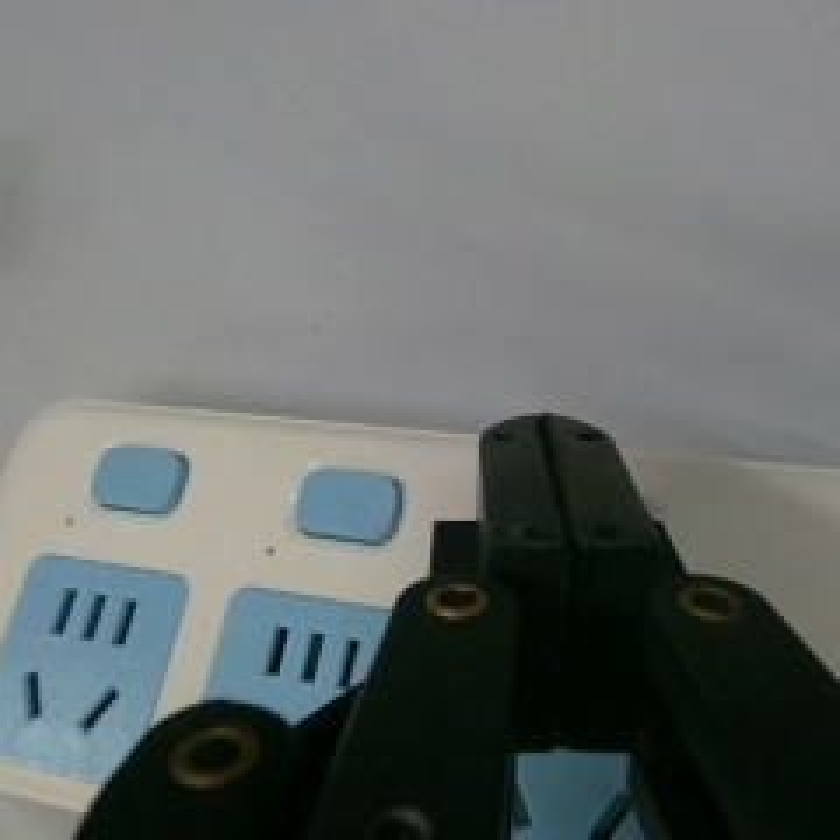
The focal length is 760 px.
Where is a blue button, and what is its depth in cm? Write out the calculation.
Position in the image: (348, 505)
Endpoints: (343, 542), (354, 469)
Size in pixels = sqrt((354 - 343)**2 + (542 - 469)**2) = 74 px
Physical size ~ 1.2 cm
Depth = focal length * physical size / size in pixels = 760 * 1.2 / 74 = 12.3 cm
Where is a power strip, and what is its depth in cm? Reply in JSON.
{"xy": [159, 579], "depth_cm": 13.2}
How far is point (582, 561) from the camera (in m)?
0.074
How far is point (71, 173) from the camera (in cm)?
21.8
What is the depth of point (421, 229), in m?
0.183
